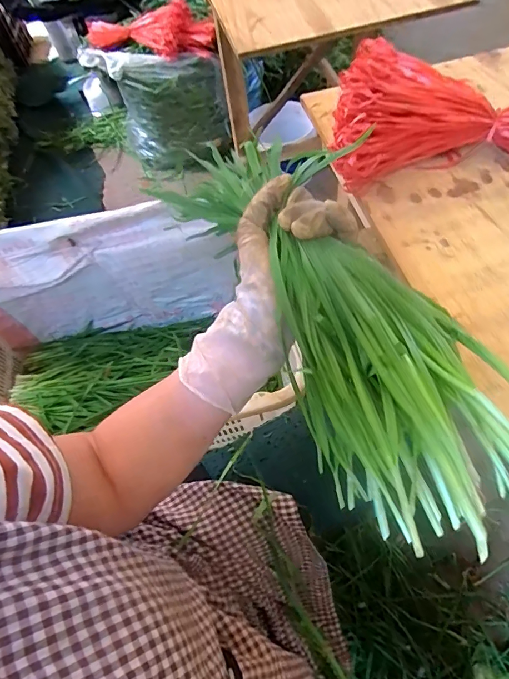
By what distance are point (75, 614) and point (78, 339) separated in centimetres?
90.9

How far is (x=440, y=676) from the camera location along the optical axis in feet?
2.18

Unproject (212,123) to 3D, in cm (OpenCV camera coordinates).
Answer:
(-13.6, -72.4, 148.4)

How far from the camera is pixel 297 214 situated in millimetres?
310

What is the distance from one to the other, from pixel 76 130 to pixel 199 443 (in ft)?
6.18

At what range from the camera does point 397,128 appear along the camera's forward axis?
0.51m

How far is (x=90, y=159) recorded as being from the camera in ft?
5.63

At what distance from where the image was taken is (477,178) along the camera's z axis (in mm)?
517

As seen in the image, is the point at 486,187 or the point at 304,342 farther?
the point at 486,187

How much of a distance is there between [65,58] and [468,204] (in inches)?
95.80

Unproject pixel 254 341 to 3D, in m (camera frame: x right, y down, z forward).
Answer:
(0.001, 0.004, 0.314)

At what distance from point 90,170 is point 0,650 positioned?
177.9 centimetres

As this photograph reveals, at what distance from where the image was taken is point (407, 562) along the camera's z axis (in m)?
0.79

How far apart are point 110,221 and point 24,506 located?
0.72m

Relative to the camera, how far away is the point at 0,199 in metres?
1.49

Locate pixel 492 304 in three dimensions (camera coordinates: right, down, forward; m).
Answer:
(0.247, -0.034, 0.410)

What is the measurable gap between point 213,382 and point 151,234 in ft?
2.11

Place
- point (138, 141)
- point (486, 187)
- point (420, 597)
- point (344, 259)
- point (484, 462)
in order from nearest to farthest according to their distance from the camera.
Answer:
1. point (344, 259)
2. point (486, 187)
3. point (420, 597)
4. point (484, 462)
5. point (138, 141)

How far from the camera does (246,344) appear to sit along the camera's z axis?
31.4cm

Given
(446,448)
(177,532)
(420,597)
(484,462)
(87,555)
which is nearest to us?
(446,448)

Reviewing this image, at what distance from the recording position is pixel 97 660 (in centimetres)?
19.3

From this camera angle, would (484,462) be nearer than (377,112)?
No

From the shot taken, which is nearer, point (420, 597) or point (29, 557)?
point (29, 557)
